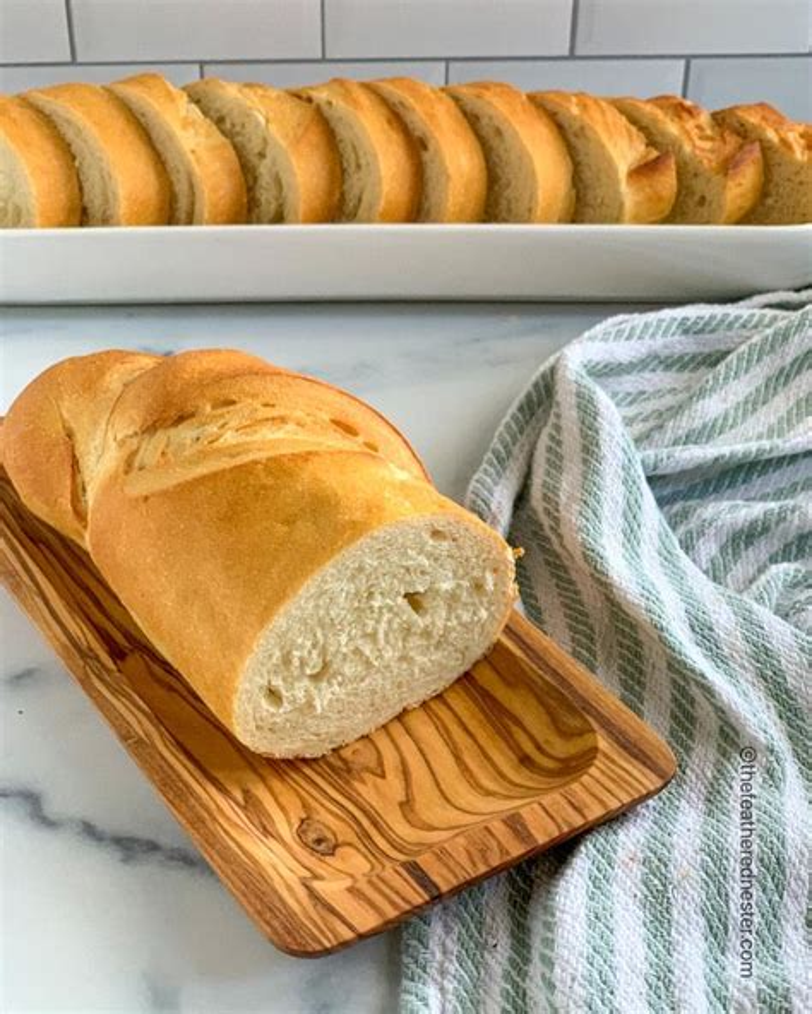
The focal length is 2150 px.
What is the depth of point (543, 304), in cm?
86.6
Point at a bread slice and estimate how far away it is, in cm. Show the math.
Pixel: (276, 149)
Edge pixels: (209, 77), (333, 218)
Span in the image = √((333 - 209)² + (218 - 77)²) = 188 px
True span ≈ 7.5 cm
Distance = focal length × true span / span in the image = 2150 × 7.5 / 188 = 85.8 cm
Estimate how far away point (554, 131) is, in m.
0.874
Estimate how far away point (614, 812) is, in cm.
61.8
